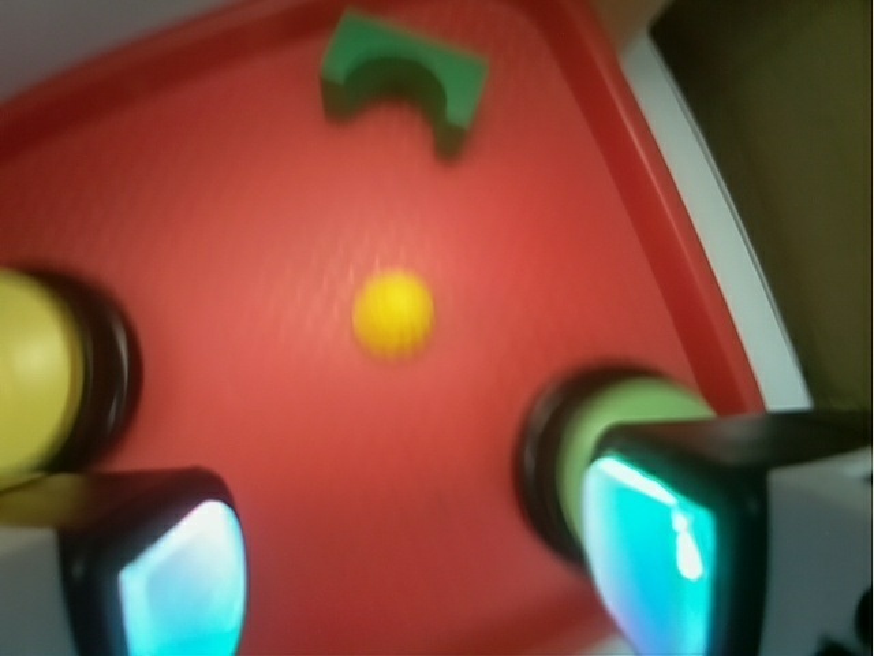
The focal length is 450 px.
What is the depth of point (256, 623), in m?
0.17
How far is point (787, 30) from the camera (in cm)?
16.5
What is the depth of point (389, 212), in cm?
19.0
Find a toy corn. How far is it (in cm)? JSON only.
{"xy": [393, 312], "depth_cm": 16.1}
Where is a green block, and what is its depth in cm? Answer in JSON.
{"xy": [399, 81], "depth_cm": 18.2}
